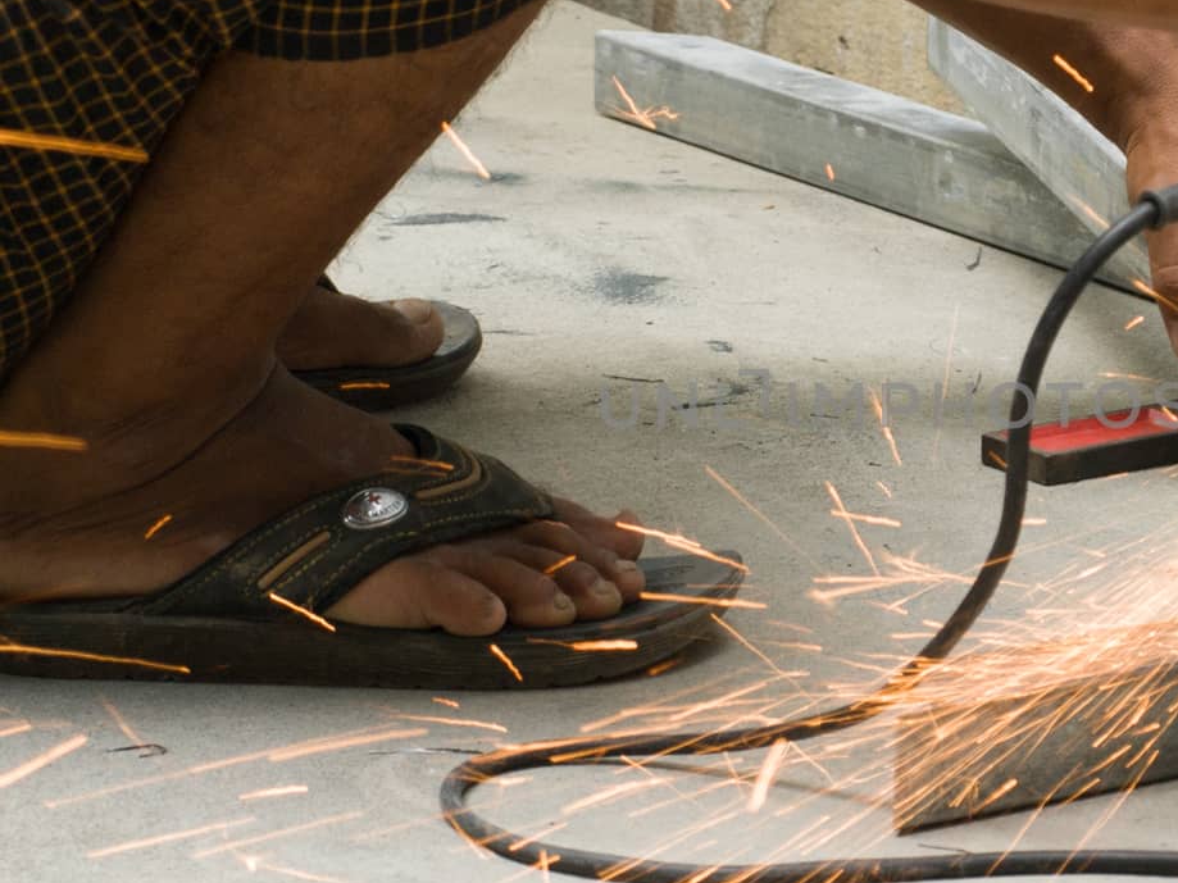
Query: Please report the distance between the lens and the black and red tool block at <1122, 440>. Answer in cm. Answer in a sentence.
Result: The range from the camera to the black and red tool block at <1122, 440> is 163.3 cm.
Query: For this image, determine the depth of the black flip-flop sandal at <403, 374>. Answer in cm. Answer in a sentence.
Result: The range from the camera to the black flip-flop sandal at <403, 374> is 165.5 cm.
